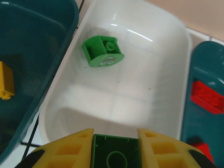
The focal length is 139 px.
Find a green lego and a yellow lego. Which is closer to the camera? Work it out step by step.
Green lego: pixel (116, 155), depth ≈ 7.7 cm
Yellow lego: pixel (6, 81), depth ≈ 17.3 cm
Compare the depths: 7.7 < 17.3
Closer: green lego
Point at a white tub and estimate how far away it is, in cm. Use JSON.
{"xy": [157, 80], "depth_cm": 25.1}
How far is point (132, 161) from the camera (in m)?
0.07
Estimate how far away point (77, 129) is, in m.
0.20
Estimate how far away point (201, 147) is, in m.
0.22
